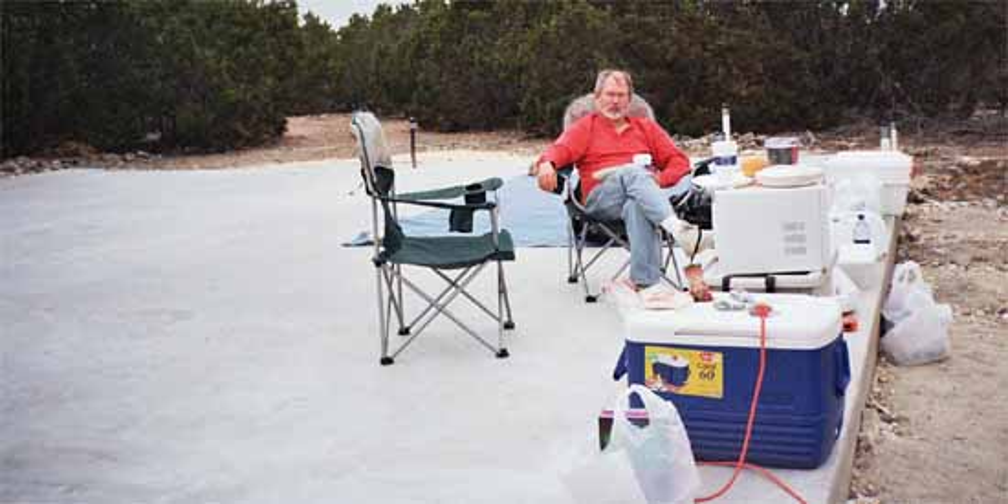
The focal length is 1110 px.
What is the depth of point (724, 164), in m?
4.020
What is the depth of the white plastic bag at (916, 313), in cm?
365.2
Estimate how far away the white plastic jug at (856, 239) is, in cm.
410.5
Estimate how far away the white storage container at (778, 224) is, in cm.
321.5
